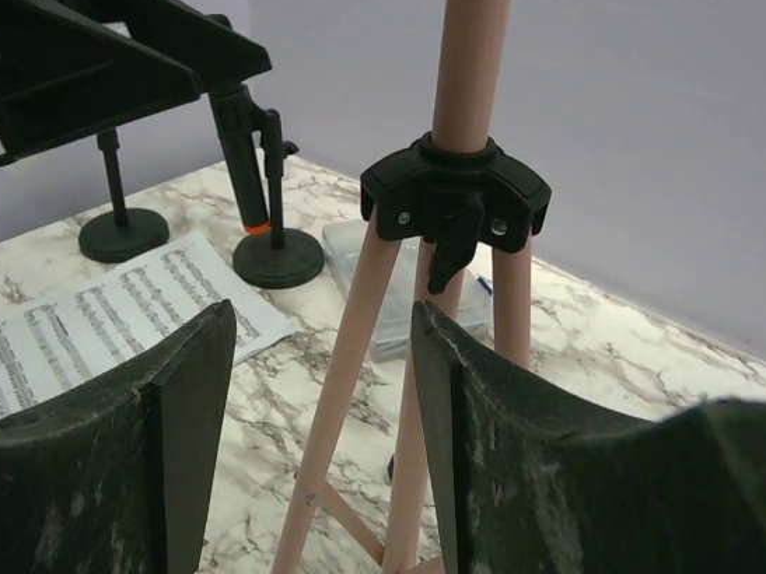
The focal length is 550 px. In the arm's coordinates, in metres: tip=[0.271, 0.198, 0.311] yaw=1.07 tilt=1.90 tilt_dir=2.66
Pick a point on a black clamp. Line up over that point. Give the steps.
Black clamp: at (457, 202)
Where the gripper would land: below the image
Offset right in the image ~ 0.042 m
Offset up in the image ~ 0.039 m
Image right, in the arm's axes = (cos(yaw), sin(yaw)) = (cos(1.07), sin(1.07)) = (0.480, 0.877)
Image up, in the arm's axes = (-sin(yaw), cos(yaw)) = (-0.877, 0.480)
Move = offset right * image right + offset up * image up = 0.042 * (0.480, 0.877) + 0.039 * (-0.877, 0.480) = (-0.014, 0.056) m
Target = tip + move = (0.271, 0.198) + (-0.014, 0.056) = (0.257, 0.254) m
Distance to move = sqrt((-0.014)**2 + 0.056**2) = 0.058 m
Lined up before moving (within 0.02 m)? 0.058 >= 0.02, so no
